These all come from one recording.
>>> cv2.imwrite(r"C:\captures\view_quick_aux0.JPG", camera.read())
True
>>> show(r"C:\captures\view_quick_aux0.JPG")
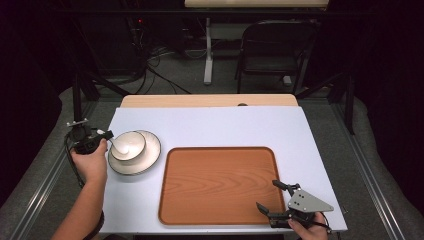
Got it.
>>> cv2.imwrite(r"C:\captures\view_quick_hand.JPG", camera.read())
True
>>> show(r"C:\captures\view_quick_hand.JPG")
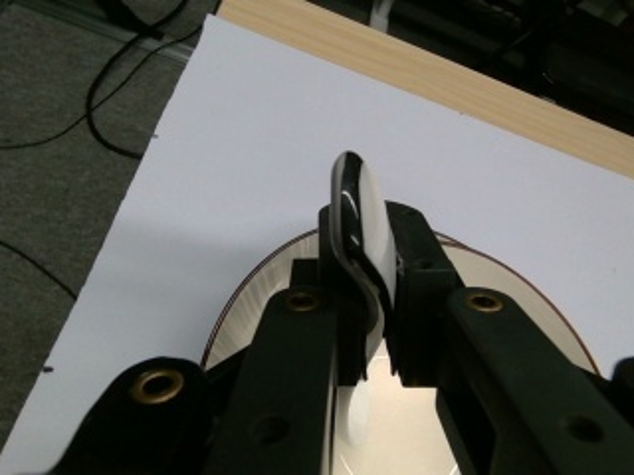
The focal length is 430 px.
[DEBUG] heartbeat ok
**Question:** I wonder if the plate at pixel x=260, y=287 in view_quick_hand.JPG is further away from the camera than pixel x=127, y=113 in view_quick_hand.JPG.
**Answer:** no

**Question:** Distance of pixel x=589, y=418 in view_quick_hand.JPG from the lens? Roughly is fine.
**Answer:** 50 mm

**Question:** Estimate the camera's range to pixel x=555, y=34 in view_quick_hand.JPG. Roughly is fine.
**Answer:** 978 mm

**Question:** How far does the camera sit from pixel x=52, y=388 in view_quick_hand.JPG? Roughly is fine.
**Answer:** 165 mm

